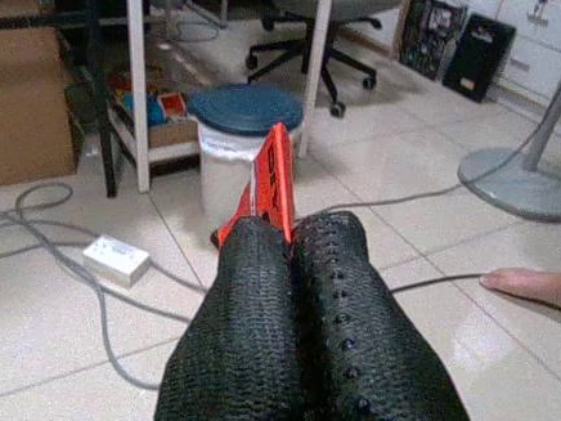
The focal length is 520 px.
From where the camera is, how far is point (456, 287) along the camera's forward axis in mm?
1233

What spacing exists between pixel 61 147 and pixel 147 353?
0.67 metres

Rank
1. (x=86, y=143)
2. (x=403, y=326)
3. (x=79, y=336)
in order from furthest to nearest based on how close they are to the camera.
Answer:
(x=86, y=143), (x=79, y=336), (x=403, y=326)

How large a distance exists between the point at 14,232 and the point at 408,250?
0.96m

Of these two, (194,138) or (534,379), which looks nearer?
(534,379)

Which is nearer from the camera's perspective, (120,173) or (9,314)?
(9,314)

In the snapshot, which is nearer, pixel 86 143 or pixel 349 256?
pixel 349 256

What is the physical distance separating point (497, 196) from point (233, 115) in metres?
0.80

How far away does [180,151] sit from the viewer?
1.39 meters

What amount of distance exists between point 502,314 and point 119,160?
3.564 ft

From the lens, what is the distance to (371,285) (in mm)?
71

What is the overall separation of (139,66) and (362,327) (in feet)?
4.05

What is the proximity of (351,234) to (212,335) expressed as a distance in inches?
1.27

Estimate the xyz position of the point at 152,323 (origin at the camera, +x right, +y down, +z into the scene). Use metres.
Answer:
(-0.262, 0.231, 1.057)

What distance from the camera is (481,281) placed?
1.25 metres

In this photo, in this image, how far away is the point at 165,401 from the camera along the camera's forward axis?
0.06m

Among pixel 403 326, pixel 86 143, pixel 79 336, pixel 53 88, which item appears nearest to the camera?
pixel 403 326

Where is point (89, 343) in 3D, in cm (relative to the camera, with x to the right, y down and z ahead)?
(-37.4, 25.9, 100.4)

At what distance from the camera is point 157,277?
45.70 inches

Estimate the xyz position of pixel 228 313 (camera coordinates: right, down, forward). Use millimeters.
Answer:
(-7, 13, 65)

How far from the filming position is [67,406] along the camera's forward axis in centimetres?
89.8

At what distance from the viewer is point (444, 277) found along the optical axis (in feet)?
4.12

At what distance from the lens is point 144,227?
1292mm
